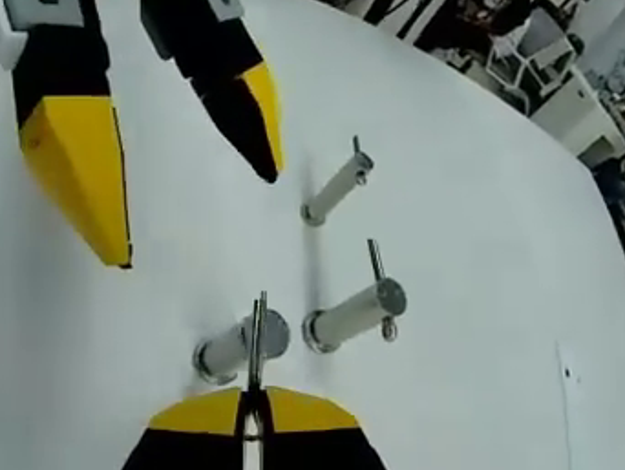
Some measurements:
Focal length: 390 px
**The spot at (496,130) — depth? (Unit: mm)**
535 millimeters.

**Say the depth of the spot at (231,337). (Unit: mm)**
159 millimeters.

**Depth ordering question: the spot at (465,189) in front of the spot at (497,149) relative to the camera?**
Yes.

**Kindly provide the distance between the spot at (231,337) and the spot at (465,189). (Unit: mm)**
319 millimeters.

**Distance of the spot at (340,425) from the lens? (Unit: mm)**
90 millimeters.

